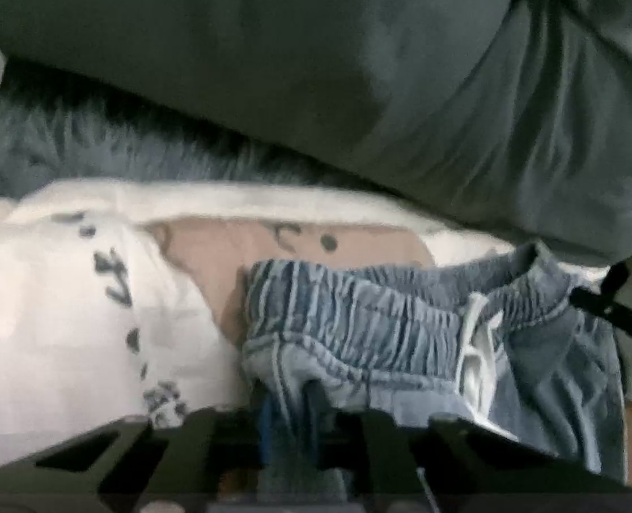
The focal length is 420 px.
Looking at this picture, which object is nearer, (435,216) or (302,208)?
(302,208)

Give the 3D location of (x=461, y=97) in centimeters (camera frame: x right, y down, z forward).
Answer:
(7.9, -8.7, 20.9)

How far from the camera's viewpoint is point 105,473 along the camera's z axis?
0.07 metres

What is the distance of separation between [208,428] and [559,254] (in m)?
0.42

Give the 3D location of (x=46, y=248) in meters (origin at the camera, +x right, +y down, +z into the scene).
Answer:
(-0.095, -0.005, 0.127)

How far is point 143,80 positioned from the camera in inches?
6.71

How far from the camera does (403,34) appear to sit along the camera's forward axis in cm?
17.0

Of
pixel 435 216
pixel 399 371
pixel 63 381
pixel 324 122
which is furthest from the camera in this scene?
pixel 435 216

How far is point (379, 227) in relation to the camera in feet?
0.91

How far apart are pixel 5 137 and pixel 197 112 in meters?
0.09

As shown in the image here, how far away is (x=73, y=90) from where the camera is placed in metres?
0.17

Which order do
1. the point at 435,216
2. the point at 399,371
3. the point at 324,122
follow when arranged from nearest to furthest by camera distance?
the point at 399,371 → the point at 324,122 → the point at 435,216

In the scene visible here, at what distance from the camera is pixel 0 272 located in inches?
4.48

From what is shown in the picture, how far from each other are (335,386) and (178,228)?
95 millimetres

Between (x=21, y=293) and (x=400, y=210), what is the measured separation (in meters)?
0.25

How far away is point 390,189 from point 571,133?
0.14 metres

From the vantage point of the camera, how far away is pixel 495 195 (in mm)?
290

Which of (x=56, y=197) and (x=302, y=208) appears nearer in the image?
(x=56, y=197)

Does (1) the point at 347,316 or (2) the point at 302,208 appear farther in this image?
(2) the point at 302,208

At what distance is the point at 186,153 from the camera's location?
0.20 metres

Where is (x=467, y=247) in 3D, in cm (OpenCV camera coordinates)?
(12.6, -0.9, 33.7)

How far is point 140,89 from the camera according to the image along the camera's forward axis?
175mm

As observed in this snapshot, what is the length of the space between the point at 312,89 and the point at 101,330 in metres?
0.14
